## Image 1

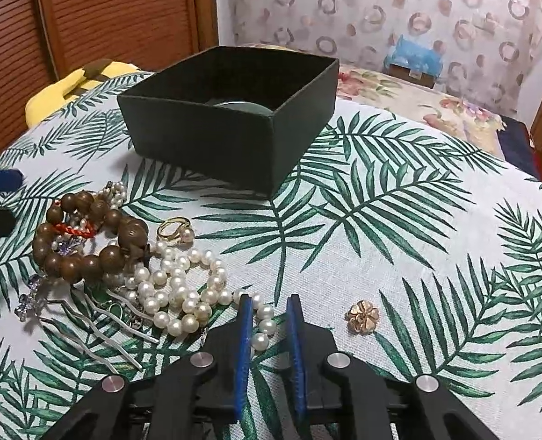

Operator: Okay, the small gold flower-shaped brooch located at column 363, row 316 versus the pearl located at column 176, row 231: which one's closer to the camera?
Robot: small gold flower-shaped brooch
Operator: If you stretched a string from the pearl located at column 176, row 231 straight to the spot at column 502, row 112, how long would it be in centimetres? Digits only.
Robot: 219.7
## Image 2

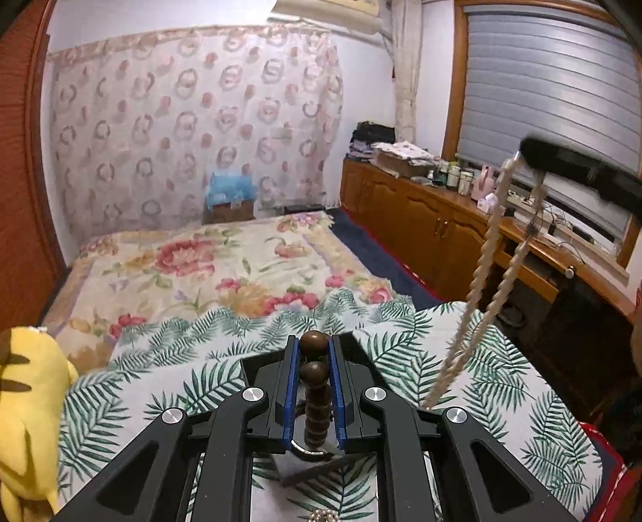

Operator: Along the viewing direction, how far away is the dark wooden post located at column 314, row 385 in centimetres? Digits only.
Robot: 10.3
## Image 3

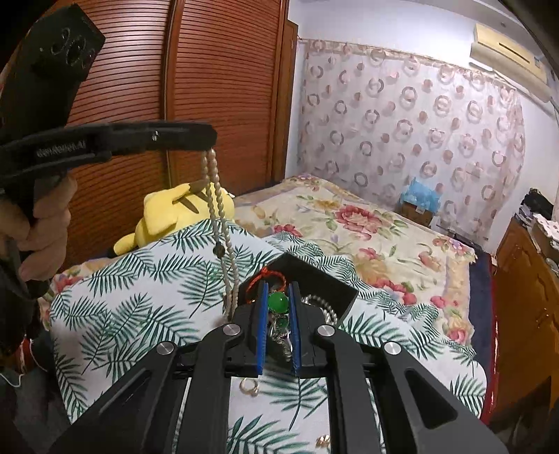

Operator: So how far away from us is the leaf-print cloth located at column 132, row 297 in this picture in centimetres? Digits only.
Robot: 29.5
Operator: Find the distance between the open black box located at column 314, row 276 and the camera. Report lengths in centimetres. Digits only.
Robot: 31.0
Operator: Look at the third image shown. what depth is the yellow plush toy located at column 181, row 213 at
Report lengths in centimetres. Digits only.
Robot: 68.7
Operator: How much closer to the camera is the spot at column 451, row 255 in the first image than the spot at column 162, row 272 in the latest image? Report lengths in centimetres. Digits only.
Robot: 20.4
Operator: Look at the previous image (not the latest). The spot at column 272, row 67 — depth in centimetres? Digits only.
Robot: 157.6
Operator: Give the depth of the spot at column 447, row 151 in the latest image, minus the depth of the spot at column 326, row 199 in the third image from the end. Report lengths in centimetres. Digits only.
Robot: 116.1
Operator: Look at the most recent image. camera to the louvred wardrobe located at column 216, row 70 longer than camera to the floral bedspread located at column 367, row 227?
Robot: no
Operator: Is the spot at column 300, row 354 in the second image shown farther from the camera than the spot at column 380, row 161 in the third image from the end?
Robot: no
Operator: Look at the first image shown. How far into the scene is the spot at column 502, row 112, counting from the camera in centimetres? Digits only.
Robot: 139.8
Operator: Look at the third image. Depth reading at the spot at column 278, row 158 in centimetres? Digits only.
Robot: 152.8
